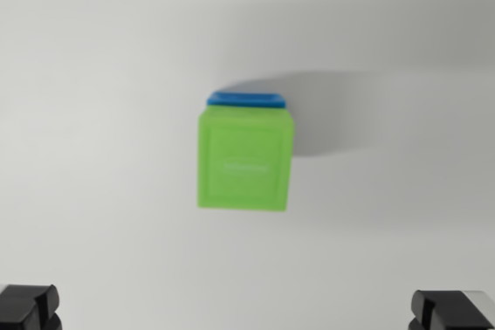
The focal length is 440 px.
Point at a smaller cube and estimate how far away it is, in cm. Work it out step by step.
Location: (246, 128)
Edge pixels: (199, 150), (292, 152)
Size in the image = √((292 - 199)² + (152 - 150)²) = 93 px
Physical size ≈ 5.3 cm
Depth = focal length · physical size / size in the image = 440 · 5.3 / 93 = 25.1 cm
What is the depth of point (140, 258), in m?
0.389
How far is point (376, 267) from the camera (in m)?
0.388
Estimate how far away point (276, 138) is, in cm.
24.9
